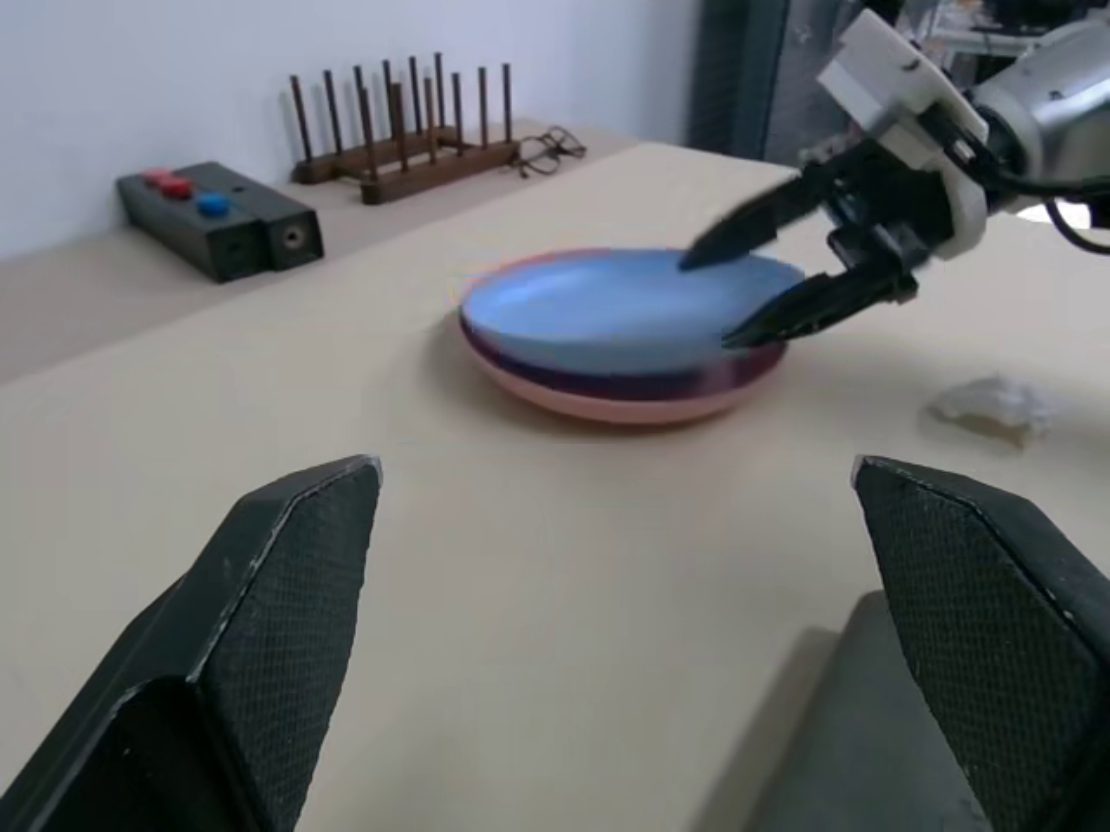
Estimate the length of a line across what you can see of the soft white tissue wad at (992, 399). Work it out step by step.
Physical span ≈ 5.5 cm
Endpoints: (945, 390), (1055, 413)
Span in pixels = sqrt((1055 - 945)^2 + (413 - 390)^2) = 112 px
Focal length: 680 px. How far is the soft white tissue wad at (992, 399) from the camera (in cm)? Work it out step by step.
Distance from the camera = focal length * physical span / span in pixels = 680 * 5.5 / 112 = 33.4 cm
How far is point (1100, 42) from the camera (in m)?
0.28
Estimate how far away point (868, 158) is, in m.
0.31
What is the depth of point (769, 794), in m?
0.18
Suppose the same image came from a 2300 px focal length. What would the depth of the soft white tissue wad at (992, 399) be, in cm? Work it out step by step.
Distance from the camera = focal length * physical span / span in pixels = 2300 * 5.5 / 112 = 112.9 cm
